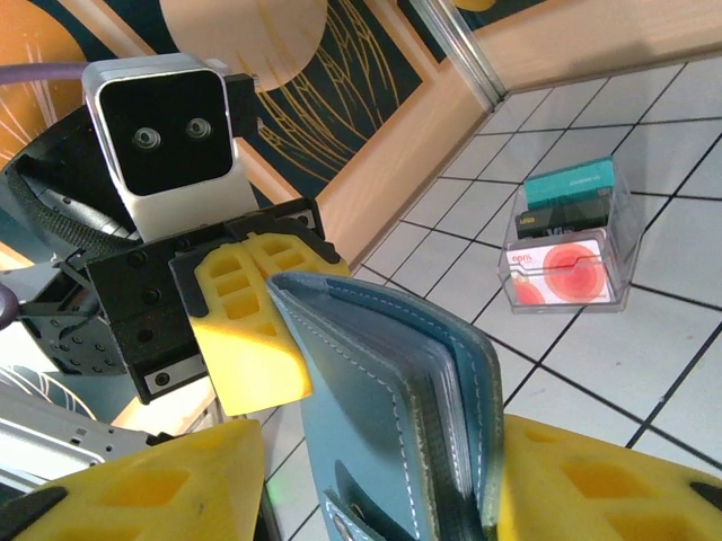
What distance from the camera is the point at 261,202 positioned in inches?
29.62

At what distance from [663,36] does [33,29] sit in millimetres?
811

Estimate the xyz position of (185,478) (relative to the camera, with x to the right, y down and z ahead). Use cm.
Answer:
(-2.7, 3.1, 6.8)

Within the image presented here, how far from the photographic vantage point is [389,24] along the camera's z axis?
2.504 ft

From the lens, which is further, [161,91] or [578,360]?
[578,360]

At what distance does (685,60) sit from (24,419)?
0.786 metres

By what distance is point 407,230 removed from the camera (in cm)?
71.5

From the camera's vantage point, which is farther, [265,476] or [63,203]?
[265,476]

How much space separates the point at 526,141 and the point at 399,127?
25.1 centimetres

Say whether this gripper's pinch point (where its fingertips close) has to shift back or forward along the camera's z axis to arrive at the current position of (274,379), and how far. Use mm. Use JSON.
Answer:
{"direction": "forward", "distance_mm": 33}

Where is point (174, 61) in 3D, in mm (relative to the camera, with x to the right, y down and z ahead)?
(-67, -77, 159)

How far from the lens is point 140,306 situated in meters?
0.169

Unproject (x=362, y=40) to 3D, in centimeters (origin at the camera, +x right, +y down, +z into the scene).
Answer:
(0.4, -40.0, 75.3)

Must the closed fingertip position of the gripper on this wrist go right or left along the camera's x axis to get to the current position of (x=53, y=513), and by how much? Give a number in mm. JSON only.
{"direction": "left", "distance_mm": 43}

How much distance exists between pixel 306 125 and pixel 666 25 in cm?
51.3

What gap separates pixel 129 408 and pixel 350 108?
0.637 metres

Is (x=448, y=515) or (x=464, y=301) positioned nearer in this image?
(x=448, y=515)

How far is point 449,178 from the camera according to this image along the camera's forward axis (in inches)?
28.80

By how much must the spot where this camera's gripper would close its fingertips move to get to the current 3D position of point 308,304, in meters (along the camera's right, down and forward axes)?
(-0.015, -0.027, 0.017)

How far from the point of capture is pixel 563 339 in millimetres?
386

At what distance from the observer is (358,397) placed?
91 mm

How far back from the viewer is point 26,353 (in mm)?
276

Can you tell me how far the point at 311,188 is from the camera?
77.6 cm

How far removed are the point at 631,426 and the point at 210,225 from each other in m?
0.303

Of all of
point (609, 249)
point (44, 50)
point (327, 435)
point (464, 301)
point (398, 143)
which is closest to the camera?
point (327, 435)

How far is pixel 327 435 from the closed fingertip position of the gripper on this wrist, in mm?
34

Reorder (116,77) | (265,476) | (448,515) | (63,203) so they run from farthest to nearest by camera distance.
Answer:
(265,476)
(63,203)
(116,77)
(448,515)
